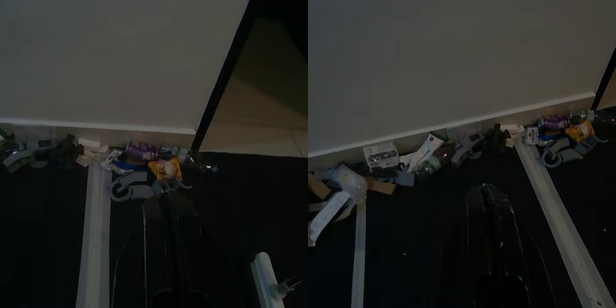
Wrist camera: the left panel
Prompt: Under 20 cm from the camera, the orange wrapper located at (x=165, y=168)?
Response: No

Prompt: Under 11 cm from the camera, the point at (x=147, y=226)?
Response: Yes

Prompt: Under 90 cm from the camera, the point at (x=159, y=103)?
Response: Yes

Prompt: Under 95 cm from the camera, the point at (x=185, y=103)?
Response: Yes

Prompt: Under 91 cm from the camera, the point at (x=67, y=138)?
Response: Yes

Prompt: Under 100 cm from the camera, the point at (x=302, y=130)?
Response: Yes

